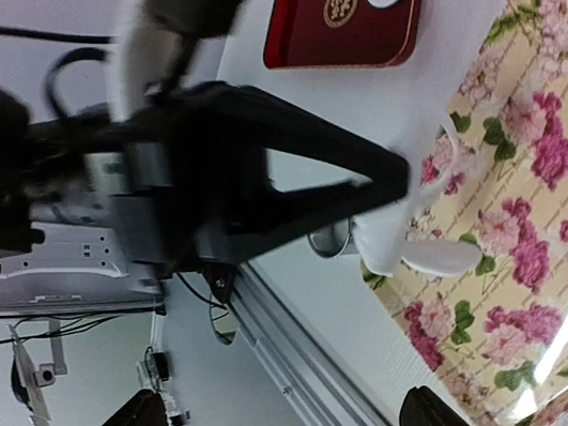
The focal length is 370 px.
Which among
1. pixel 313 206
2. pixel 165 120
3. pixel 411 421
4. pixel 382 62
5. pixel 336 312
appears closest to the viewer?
pixel 411 421

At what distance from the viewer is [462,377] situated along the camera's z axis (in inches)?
9.80

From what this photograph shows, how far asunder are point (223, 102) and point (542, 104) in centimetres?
21.7

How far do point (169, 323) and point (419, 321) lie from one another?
0.65 metres

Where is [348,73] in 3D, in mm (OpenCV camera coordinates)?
(67, -147, 367)

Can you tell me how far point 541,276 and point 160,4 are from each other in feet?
0.86

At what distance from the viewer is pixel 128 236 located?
0.408 feet

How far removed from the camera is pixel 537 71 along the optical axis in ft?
0.67

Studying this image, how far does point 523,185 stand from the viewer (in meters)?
0.22

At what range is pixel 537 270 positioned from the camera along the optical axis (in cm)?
20.7

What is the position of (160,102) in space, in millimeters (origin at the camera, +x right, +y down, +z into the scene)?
(-48, -43, 135)

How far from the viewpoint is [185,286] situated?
69.3 centimetres

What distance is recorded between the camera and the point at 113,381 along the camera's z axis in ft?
3.53

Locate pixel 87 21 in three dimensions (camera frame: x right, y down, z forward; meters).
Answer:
(-0.320, -0.313, 0.489)

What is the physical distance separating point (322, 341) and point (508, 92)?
310mm

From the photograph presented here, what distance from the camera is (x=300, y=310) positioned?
0.43 metres

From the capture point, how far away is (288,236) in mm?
150

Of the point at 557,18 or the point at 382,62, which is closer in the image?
the point at 557,18

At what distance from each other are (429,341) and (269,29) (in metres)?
0.42

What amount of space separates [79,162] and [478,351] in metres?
0.29

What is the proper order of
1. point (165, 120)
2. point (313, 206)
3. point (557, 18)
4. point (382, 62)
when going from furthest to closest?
point (382, 62) > point (557, 18) > point (313, 206) > point (165, 120)

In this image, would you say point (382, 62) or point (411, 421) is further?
point (382, 62)

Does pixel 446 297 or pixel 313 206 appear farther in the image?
pixel 446 297
